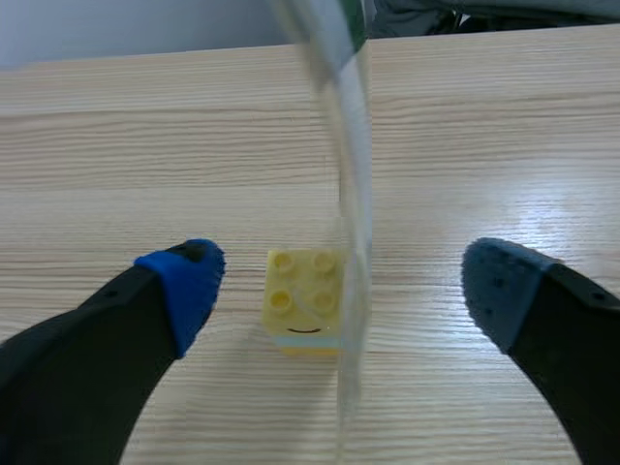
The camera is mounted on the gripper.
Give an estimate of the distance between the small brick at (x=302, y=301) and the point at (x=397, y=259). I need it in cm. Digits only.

8.1

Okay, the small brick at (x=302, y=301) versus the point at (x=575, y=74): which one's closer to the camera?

small brick at (x=302, y=301)

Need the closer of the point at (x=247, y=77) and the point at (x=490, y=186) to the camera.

point at (x=490, y=186)

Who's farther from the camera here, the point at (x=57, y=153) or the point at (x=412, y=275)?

point at (x=57, y=153)

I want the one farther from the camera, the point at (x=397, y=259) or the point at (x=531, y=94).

point at (x=531, y=94)

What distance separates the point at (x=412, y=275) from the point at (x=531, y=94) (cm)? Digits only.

17.6

